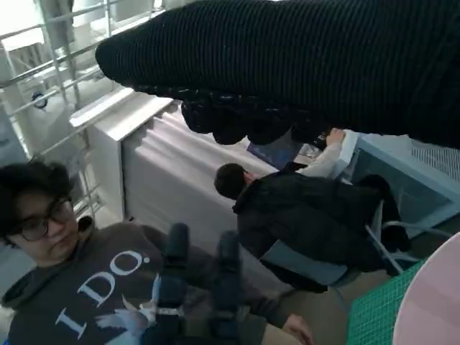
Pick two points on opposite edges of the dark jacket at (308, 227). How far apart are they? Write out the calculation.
Real size ~ 31.4 cm
Edges: (305, 255), (315, 178)
Size in pixels = sqrt((315 - 305)**2 + (255 - 178)**2) = 78 px
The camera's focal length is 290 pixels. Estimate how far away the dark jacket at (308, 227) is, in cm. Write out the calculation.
Distance from the camera = focal length * real size / size in pixels = 290 * 31.4 / 78 = 116.7 cm
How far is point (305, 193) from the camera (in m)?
1.175
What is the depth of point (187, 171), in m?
2.916
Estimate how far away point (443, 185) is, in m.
1.374
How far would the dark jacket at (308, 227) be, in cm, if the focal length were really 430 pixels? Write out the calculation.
Distance from the camera = focal length * real size / size in pixels = 430 * 31.4 / 78 = 173.1 cm
